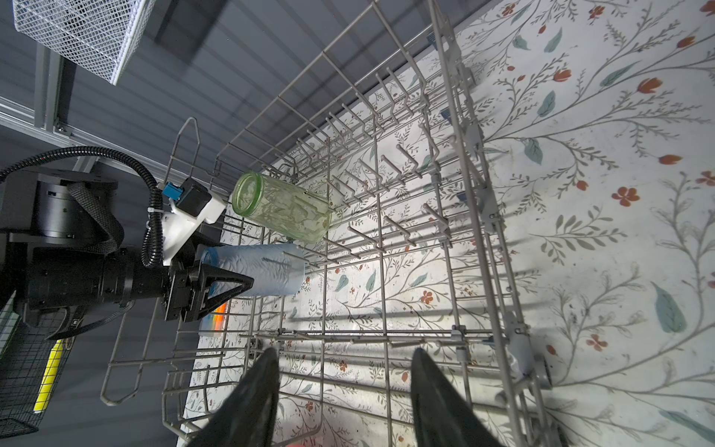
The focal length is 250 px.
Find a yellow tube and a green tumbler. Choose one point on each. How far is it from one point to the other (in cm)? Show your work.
Yellow tube: pixel (56, 354), depth: about 47.3 cm
Green tumbler: pixel (276, 203), depth: about 34.3 cm
Gap in the image plane: about 52.3 cm
Depth gap = 47.3 - 34.3 = 13.0 cm
Distance = sqrt(gap in the image plane^2 + depth gap^2) = sqrt(52.3^2 + 13.0^2) = 53.9 cm
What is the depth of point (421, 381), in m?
0.083
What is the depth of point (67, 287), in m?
0.239
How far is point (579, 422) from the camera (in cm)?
20.4
